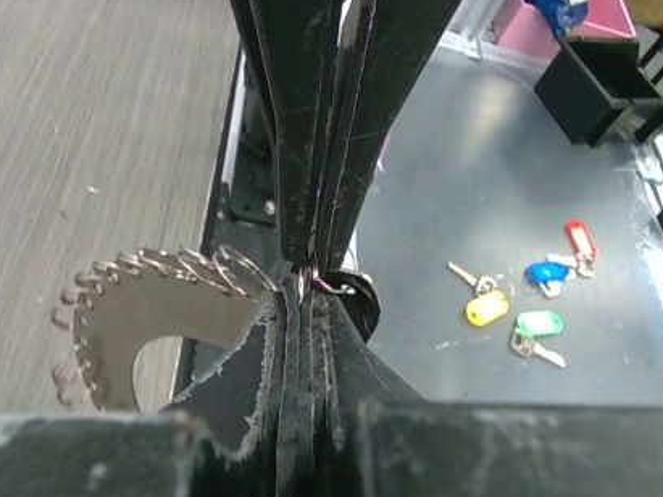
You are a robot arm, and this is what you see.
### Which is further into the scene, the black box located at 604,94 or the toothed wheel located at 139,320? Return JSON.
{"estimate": "black box"}

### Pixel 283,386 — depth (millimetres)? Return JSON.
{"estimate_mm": 89}

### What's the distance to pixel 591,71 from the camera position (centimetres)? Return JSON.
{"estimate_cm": 80.5}

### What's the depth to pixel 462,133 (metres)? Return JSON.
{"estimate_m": 0.722}

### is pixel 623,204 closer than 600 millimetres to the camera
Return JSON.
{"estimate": false}

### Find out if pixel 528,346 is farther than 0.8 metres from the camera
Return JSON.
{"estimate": false}

